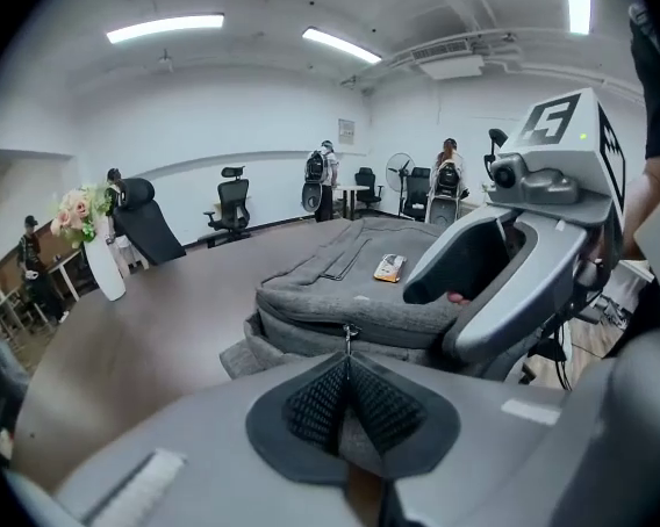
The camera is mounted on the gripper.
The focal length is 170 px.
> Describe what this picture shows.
A wide-angle view from a gripper shows a grey fabric bag on a table, with a second gripper beside it and people and office chairs in a white-walled room behind.
> Say which is more distant from the camera: the spot at pixel (x=284, y=172) or the spot at pixel (x=416, y=214).
the spot at pixel (x=284, y=172)
> From where this photo was taken, how far away is the spot at pixel (x=409, y=165)?
9.3ft
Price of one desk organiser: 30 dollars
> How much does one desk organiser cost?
30 dollars
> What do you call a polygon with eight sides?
An octagon
> Tell me how far into the scene the grey bag seen at (x=318, y=284) sits, measured from the camera.
0.9ft
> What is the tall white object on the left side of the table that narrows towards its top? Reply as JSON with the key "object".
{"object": "vase"}
> At what distance from the camera does the spot at pixel (x=242, y=315) appear?
0.9ft
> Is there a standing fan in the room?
Yes, there is a standing fan near the back wall.
